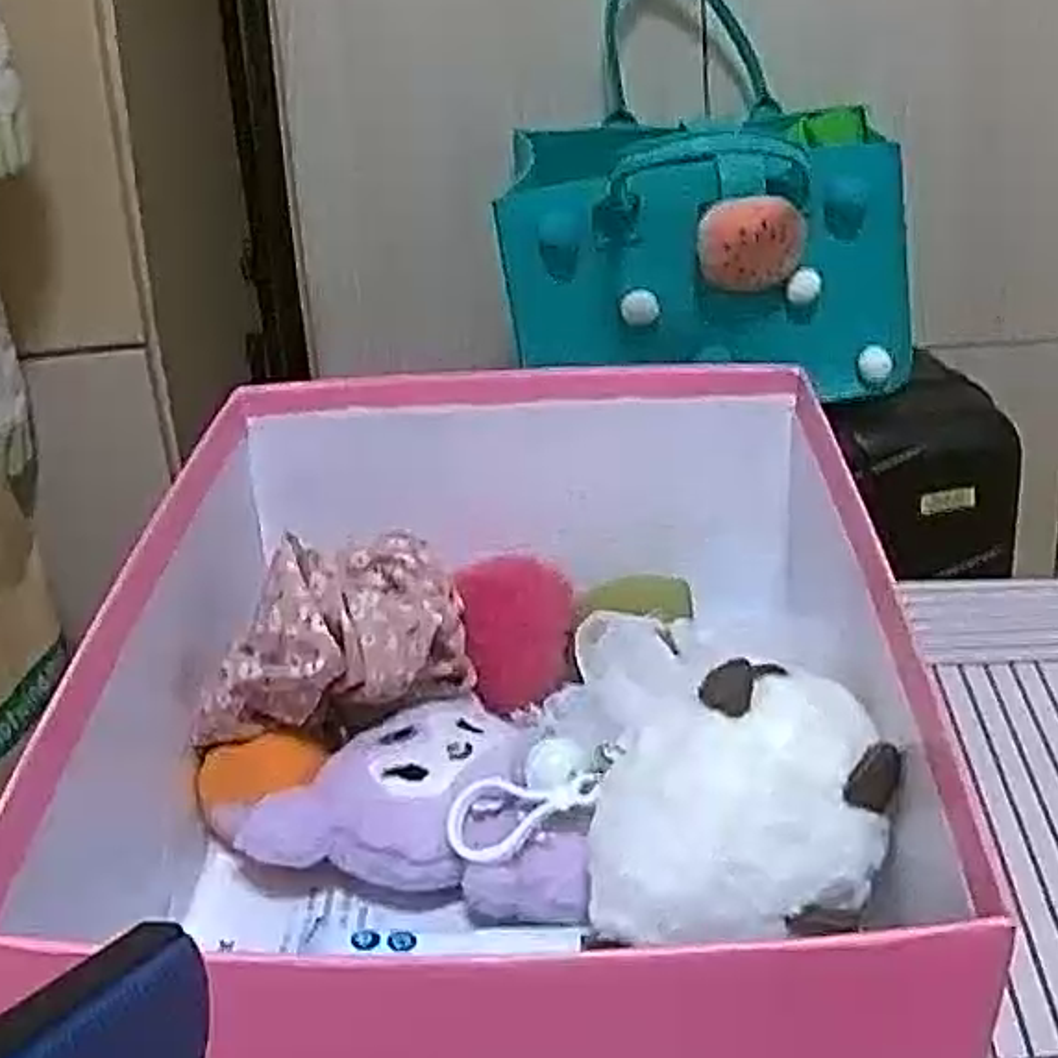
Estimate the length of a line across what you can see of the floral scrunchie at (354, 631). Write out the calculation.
Actual size ≈ 7.2 cm
Edge pixels: (229, 645), (461, 616)
Size in pixels = √((461 − 229)² + (645 − 616)²) = 234 px
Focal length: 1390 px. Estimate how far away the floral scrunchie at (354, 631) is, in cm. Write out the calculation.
Distance from the camera = focal length × actual size / size in pixels = 1390 × 7.2 / 234 = 42.8 cm
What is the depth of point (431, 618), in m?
0.418
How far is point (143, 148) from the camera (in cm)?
119.4
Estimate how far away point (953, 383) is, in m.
1.107
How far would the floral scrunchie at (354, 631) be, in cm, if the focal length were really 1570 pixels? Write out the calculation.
Distance from the camera = focal length × actual size / size in pixels = 1570 × 7.2 / 234 = 48.3 cm
